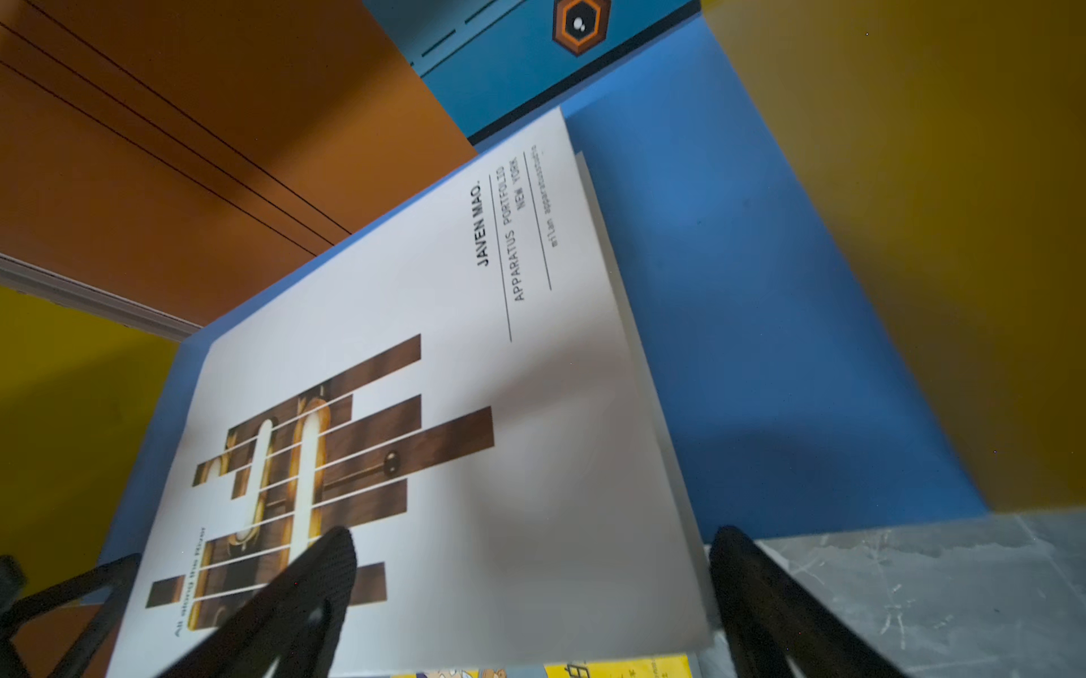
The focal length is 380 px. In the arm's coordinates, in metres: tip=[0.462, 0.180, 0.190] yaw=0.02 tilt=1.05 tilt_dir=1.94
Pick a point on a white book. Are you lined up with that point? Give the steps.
White book: pixel (427, 403)
Where the gripper would land if it went straight down: (539, 546)
Error right in the image ≈ -0.044 m
Error up in the image ≈ 0.043 m
Image right, in the arm's axes = (cos(yaw), sin(yaw)) = (cos(0.02), sin(0.02)) = (1.000, 0.020)
Image up, in the arm's axes = (-sin(yaw), cos(yaw)) = (-0.020, 1.000)
Move = error right * image right + error up * image up = -0.044 * (1.000, 0.020) + 0.043 * (-0.020, 1.000) = (-0.045, 0.042) m
Target = tip + move = (0.462, 0.180) + (-0.045, 0.042) = (0.417, 0.222) m
Distance to move = sqrt((-0.045)^2 + 0.042^2) = 0.062 m
Lined up (within 0.02 m)? 0.062 >= 0.02, so no
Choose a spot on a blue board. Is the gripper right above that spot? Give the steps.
Blue board: pixel (812, 446)
Where the gripper would land if it went straight down: (539, 546)
Error right in the image ≈ 0.067 m
Error up in the image ≈ 0.022 m
Image right, in the arm's axes = (cos(yaw), sin(yaw)) = (cos(0.02), sin(0.02)) = (1.000, 0.020)
Image up, in the arm's axes = (-sin(yaw), cos(yaw)) = (-0.020, 1.000)
Move = error right * image right + error up * image up = 0.067 * (1.000, 0.020) + 0.022 * (-0.020, 1.000) = (0.067, 0.023) m
Target = tip + move = (0.462, 0.180) + (0.067, 0.023) = (0.529, 0.203) m
Distance to move = sqrt(0.067^2 + 0.023^2) = 0.071 m
Lined up (within 0.02 m)? 0.071 >= 0.02, so no
